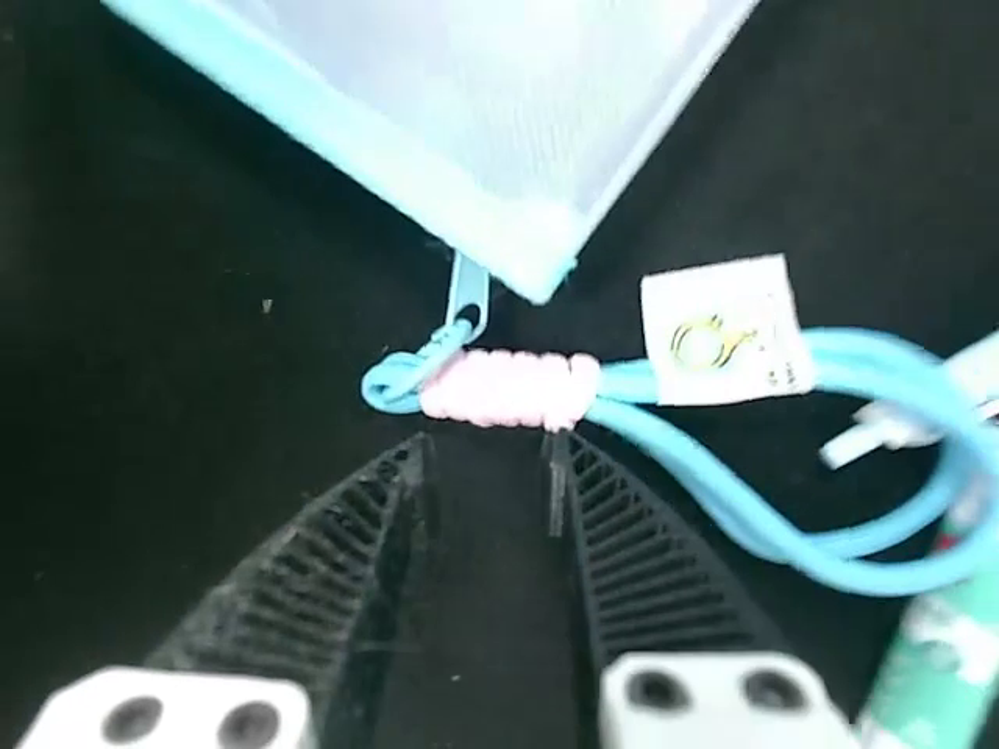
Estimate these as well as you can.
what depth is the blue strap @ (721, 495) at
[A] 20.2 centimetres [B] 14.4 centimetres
B
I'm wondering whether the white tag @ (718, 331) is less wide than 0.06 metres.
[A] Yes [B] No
A
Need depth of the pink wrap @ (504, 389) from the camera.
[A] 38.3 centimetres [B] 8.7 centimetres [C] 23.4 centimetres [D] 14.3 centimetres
D
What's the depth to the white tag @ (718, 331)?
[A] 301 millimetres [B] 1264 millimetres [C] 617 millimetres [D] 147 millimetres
D
